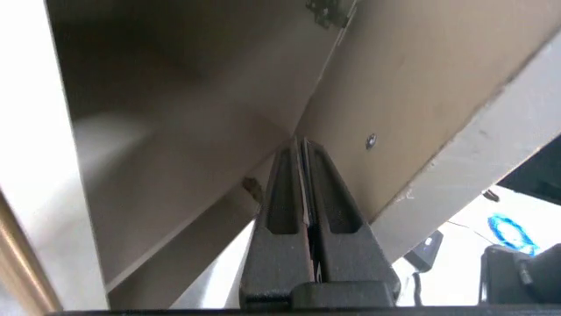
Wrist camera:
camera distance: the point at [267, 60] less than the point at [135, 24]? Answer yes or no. Yes.
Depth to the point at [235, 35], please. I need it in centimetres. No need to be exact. Approx. 50 centimeters.
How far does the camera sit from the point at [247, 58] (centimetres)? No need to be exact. Approx. 51 centimeters.
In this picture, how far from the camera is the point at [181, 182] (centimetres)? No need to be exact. Approx. 36 centimeters.
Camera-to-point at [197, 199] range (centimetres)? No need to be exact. Approx. 35 centimeters.
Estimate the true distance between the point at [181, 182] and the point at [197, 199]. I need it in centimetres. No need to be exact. Approx. 3 centimeters.
